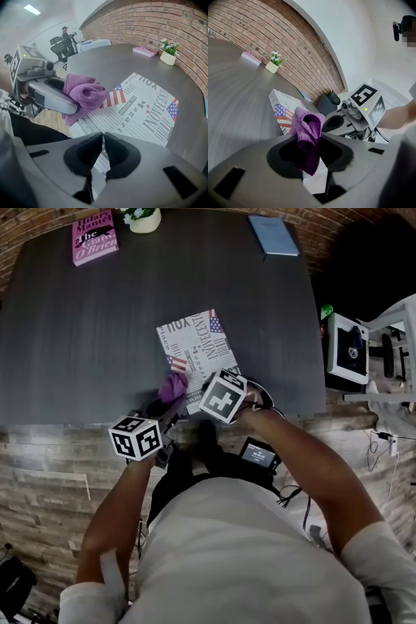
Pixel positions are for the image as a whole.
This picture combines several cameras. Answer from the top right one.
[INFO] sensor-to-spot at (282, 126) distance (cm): 13.9
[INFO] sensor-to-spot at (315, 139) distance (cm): 7.5
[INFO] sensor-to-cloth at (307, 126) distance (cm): 8.0
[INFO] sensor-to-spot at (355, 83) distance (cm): 114.8
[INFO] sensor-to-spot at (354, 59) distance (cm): 77.5
